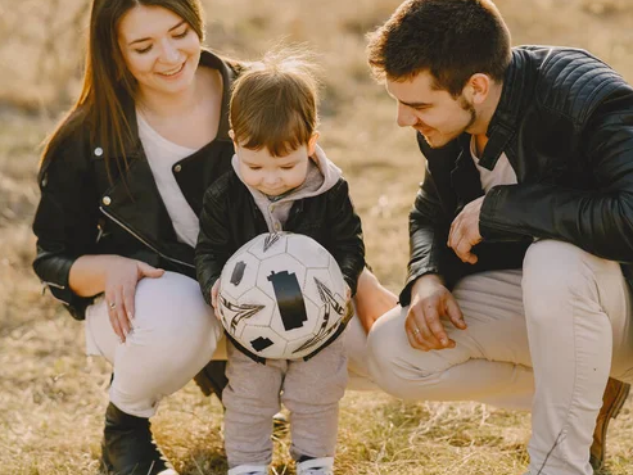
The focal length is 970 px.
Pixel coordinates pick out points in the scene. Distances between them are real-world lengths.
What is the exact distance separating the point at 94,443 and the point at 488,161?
197 centimetres

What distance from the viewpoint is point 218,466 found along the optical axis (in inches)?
149

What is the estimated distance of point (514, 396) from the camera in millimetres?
3774

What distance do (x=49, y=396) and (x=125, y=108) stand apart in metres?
1.57

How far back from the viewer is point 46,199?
3.78 m

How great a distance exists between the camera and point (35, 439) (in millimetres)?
4055

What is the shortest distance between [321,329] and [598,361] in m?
0.89

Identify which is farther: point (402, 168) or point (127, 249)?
point (402, 168)

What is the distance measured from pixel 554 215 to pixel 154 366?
58.6 inches

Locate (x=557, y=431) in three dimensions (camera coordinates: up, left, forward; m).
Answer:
(-0.61, -0.76, 3.02)

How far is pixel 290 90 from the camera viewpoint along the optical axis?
322cm

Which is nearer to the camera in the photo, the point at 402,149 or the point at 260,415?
the point at 260,415

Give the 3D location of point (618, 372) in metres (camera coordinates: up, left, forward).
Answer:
(-0.47, -1.05, 3.36)

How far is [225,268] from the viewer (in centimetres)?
329

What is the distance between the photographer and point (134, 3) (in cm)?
355

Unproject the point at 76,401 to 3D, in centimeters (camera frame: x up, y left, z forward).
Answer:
(-76, 112, 451)

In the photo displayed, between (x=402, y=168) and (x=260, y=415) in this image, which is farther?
(x=402, y=168)

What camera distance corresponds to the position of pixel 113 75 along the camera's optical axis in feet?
12.2

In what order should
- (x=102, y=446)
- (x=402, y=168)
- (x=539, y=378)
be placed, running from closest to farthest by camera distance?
(x=539, y=378)
(x=102, y=446)
(x=402, y=168)

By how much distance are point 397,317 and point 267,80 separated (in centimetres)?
105

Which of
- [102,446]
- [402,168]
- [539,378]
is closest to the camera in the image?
[539,378]

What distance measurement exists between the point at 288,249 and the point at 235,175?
39 centimetres

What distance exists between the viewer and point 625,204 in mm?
2862
